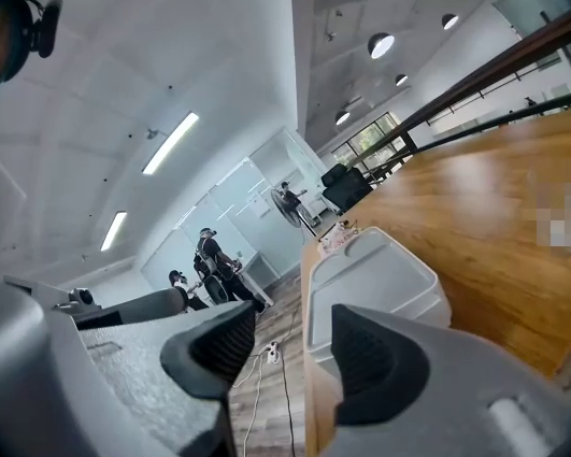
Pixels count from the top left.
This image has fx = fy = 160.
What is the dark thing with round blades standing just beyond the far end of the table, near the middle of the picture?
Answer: A fan
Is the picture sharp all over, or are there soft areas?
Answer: It's somewhat soft overall, with fine details in the background looking smeared.
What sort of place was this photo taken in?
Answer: It looks like an indoor workspace with white walls, a high ceiling and glass partitions.
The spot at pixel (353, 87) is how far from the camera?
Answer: About 4.38 m
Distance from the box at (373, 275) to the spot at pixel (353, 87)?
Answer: About 6.89 m
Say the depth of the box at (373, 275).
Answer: About 0.24 m
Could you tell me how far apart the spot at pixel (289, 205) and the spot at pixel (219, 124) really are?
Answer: About 2.21 m
